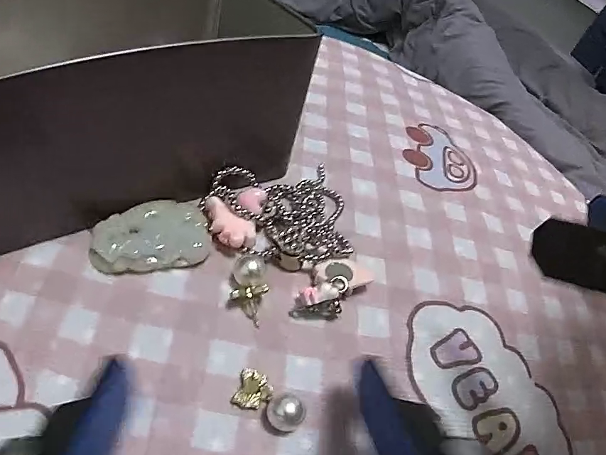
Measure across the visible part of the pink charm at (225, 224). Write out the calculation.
True size ≈ 2.2 cm
Opposite edges: (206, 210), (253, 245)
Apparent size = sqrt((253 - 206)^2 + (245 - 210)^2) = 59 px
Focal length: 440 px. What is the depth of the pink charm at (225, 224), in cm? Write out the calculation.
Distance from the camera = focal length * true size / apparent size = 440 * 2.2 / 59 = 16.4 cm
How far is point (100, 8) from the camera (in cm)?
17.7
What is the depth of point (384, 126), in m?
0.236
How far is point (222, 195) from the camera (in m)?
0.166
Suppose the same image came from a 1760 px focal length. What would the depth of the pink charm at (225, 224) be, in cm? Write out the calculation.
Distance from the camera = focal length * true size / apparent size = 1760 * 2.2 / 59 = 65.6 cm
